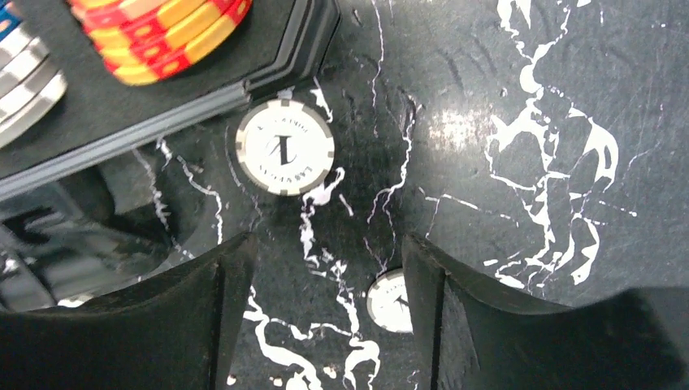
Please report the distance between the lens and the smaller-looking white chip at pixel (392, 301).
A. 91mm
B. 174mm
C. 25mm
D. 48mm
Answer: B
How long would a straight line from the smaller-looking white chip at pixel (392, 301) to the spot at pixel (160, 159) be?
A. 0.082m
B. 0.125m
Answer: B
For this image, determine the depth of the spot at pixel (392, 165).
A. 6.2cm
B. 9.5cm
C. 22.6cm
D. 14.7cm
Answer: D
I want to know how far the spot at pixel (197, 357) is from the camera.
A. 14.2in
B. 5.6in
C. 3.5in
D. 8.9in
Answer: C
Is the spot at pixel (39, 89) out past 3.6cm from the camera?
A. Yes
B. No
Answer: A
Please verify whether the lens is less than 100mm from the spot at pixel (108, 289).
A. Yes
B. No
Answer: B
